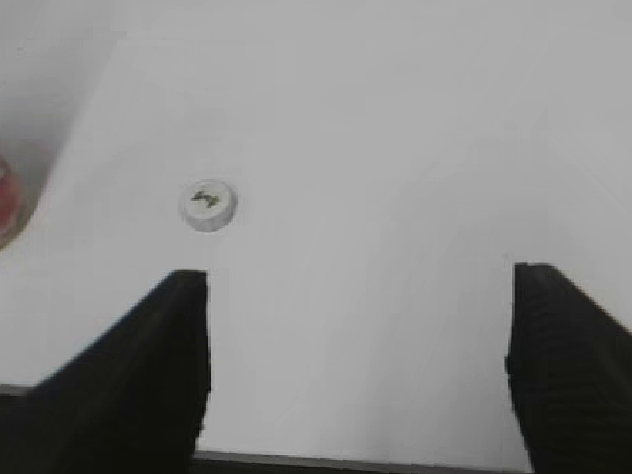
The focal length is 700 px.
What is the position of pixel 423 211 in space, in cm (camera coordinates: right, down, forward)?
(6.3, -1.5, 40.8)

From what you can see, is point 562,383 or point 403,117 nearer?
point 562,383

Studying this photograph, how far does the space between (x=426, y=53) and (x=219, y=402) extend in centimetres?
26.5

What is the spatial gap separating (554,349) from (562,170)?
0.343 m

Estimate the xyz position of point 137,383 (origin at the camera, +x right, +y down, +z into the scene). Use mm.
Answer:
(-22, 18, 90)

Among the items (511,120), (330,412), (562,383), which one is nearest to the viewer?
(562,383)

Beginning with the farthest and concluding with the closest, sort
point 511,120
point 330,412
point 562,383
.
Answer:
point 511,120
point 330,412
point 562,383

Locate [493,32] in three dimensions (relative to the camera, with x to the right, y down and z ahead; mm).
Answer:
(125, -145, 477)

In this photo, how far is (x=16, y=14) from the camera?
0.510 metres

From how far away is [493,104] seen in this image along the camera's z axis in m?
0.444

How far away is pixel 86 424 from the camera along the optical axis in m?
0.078

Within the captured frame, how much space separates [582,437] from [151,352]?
56 millimetres

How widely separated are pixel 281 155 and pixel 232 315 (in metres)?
0.107

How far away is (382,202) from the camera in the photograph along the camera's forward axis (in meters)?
0.413

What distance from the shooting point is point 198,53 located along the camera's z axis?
0.482 metres

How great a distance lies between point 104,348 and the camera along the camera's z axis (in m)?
0.094

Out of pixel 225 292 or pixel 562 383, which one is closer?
pixel 562 383

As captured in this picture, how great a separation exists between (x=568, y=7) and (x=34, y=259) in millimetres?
390

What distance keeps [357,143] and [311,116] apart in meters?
0.038

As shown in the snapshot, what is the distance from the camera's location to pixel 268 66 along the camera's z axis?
1.553ft

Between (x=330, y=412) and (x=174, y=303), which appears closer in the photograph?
(x=174, y=303)

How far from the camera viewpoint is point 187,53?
1.583ft

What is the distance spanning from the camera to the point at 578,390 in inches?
3.50
